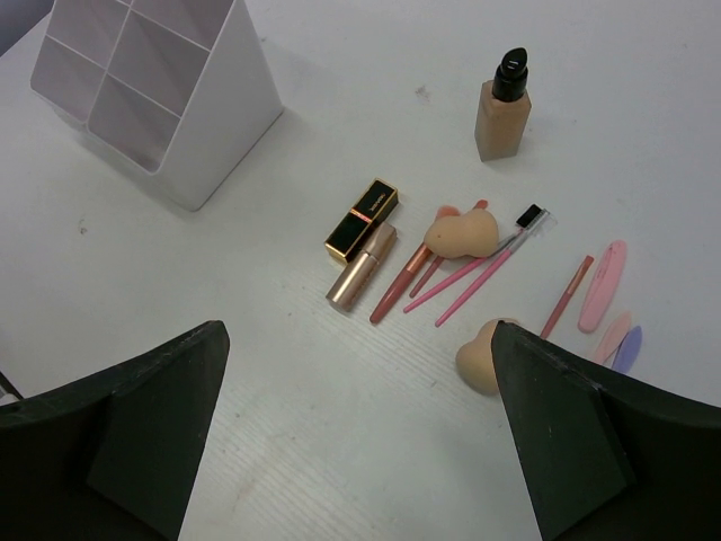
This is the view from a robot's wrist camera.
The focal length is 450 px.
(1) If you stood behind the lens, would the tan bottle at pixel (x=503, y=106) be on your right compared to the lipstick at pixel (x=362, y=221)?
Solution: yes
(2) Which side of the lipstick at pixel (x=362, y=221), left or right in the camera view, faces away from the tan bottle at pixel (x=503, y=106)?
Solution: left
